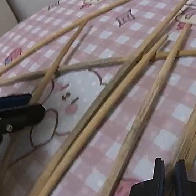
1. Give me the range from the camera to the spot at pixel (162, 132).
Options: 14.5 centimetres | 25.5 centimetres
14.5 centimetres
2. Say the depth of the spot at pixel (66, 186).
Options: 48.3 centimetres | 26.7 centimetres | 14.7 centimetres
14.7 centimetres
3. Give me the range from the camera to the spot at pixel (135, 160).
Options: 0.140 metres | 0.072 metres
0.140 metres
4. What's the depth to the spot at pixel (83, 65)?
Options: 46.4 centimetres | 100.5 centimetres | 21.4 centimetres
21.4 centimetres
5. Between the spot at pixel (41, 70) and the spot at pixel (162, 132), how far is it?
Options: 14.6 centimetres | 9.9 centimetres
14.6 centimetres
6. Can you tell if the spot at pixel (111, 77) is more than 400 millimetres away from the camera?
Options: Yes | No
No
